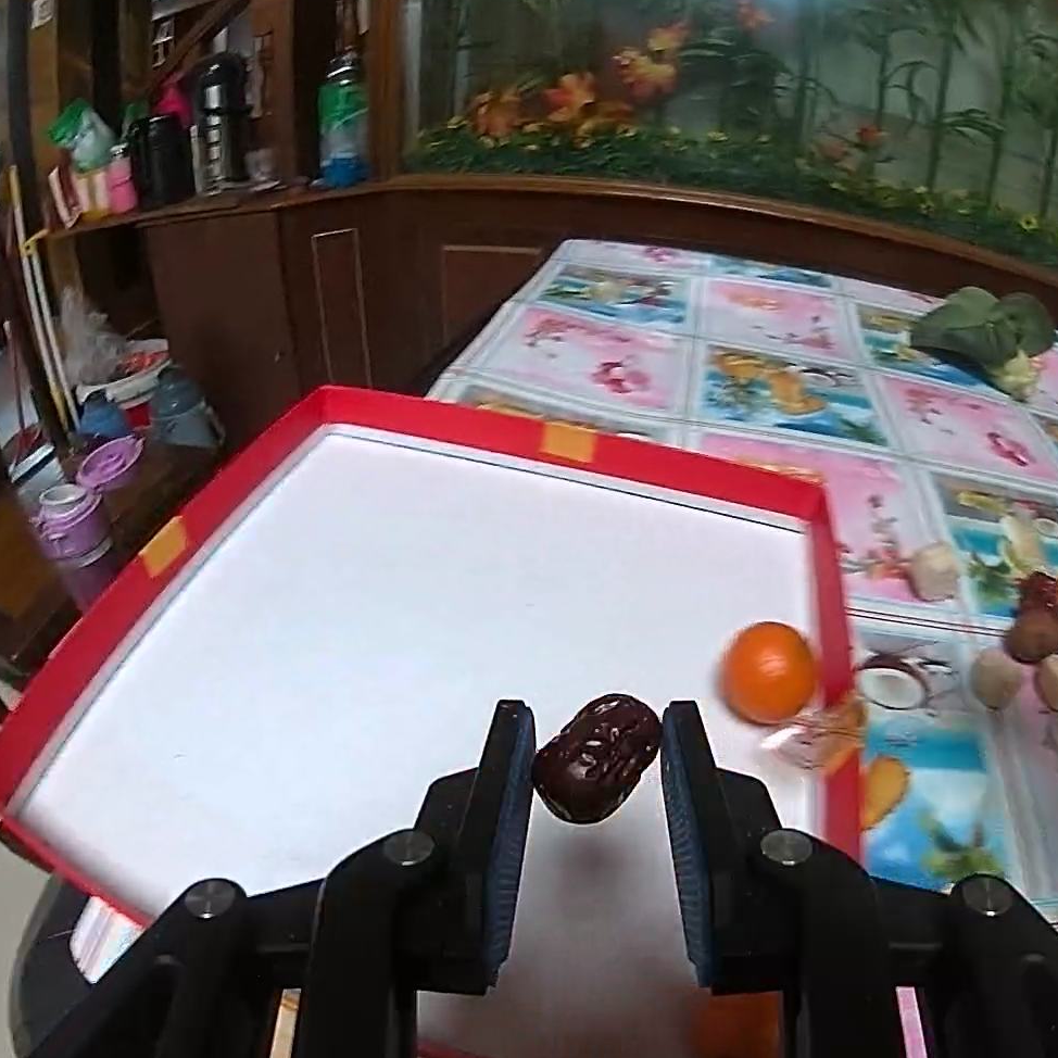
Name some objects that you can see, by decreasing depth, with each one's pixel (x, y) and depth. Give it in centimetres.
1. black thermos: [219, 131], 127.5 cm
2. black thermos: [160, 151], 111.7 cm
3. green leafy vegetable: [1002, 337], 49.1 cm
4. orange fruit: [768, 672], 21.2 cm

